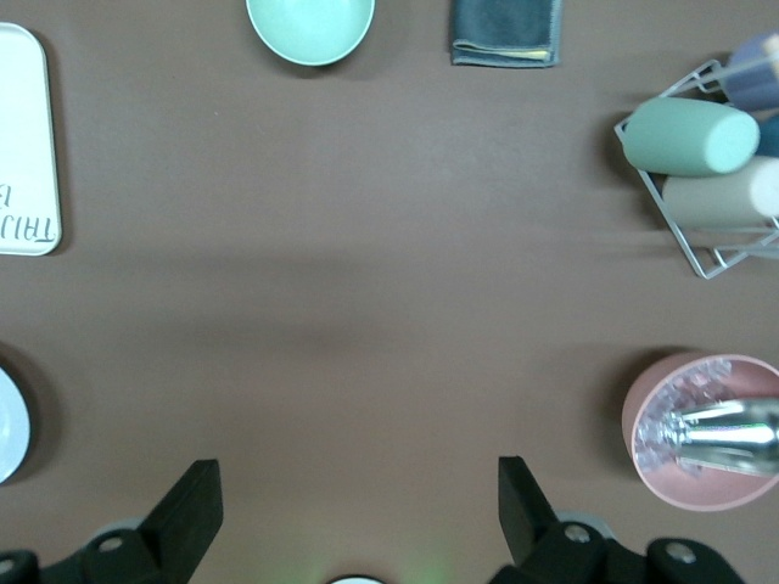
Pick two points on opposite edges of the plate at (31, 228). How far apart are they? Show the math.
True size ≈ 26.0 cm
Opposite edges: (30, 33), (30, 254)
Apparent size = 254 - 33 = 221 px
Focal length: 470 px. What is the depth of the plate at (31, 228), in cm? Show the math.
Depth = focal length × true size / apparent size = 470 × 26.0 / 221 = 55.3 cm
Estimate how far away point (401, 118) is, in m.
0.563
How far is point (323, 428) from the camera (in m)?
0.644
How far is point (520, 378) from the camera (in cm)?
62.8
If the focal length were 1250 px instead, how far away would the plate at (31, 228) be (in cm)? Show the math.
Depth = focal length × true size / apparent size = 1250 × 26.0 / 221 = 147.1 cm
